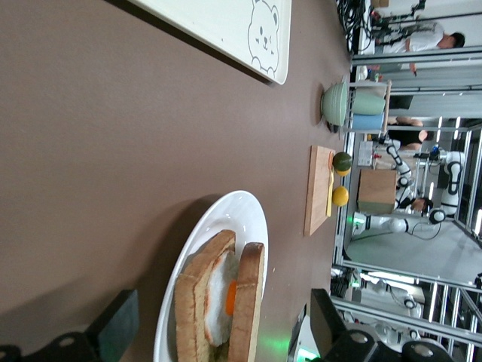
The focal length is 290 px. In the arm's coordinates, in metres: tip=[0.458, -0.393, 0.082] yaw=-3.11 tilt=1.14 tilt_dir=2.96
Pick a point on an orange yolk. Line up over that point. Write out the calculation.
Orange yolk: pixel (231, 292)
Spot straight below the gripper: (113, 261)
Gap right in the picture ~ 0.096 m
Gap up in the picture ~ -0.076 m
Picture right, in the arm's axes = (cos(yaw), sin(yaw)) = (cos(-3.11), sin(-3.11)) = (-1.000, -0.032)
Picture up, in the arm's axes = (-sin(yaw), cos(yaw)) = (0.032, -1.000)
Move = gap right * picture right + gap up * picture up = 0.096 * (-1.000, -0.032) + (-0.076) * (0.032, -1.000) = (-0.098, 0.073) m
Goal = tip + move = (0.458, -0.393) + (-0.098, 0.073) = (0.360, -0.320) m
Distance to move = sqrt((-0.098)**2 + 0.073**2) = 0.122 m
Lined up before the move (within 0.02 m)? 0.122 >= 0.02, so no
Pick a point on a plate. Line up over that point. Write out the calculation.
Plate: pixel (238, 213)
Spot straight below the gripper: (113, 261)
Gap right in the picture ~ 0.155 m
Gap up in the picture ~ -0.017 m (measured parallel to the ground, though from here the point appears above the landing spot)
Picture right, in the arm's axes = (cos(yaw), sin(yaw)) = (cos(-3.11), sin(-3.11)) = (-1.000, -0.032)
Picture up, in the arm's axes = (-sin(yaw), cos(yaw)) = (0.032, -1.000)
Move = gap right * picture right + gap up * picture up = 0.155 * (-1.000, -0.032) + (-0.017) * (0.032, -1.000) = (-0.156, 0.012) m
Goal = tip + move = (0.458, -0.393) + (-0.156, 0.012) = (0.302, -0.381) m
Distance to move = sqrt((-0.156)**2 + 0.012**2) = 0.156 m
Lined up before the move (within 0.02 m)? 0.156 >= 0.02, so no
